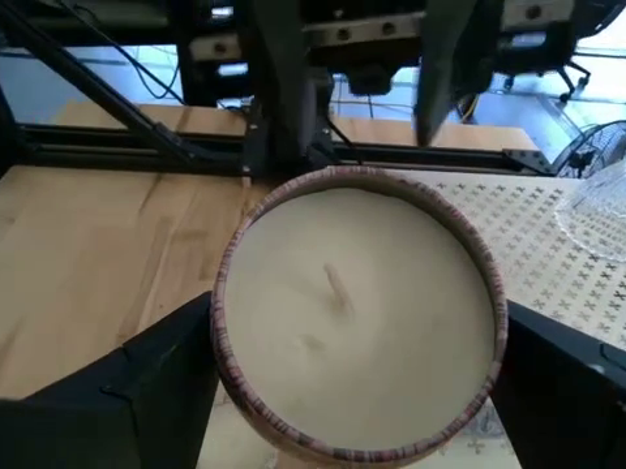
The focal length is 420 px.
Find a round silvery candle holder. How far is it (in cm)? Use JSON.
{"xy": [357, 313], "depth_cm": 8.3}
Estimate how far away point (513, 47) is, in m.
0.191
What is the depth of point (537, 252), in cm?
28.1
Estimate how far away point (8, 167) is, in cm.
54.3
